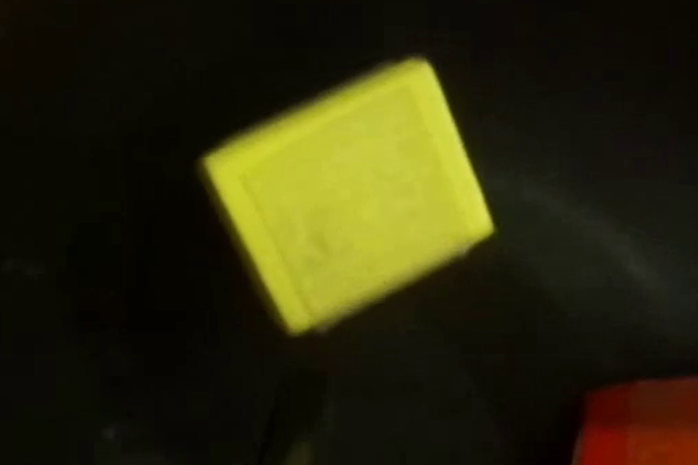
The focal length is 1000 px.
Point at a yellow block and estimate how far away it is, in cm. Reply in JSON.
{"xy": [346, 189], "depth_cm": 12.9}
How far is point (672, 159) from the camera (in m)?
0.170
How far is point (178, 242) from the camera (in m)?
0.154
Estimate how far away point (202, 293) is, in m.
0.158
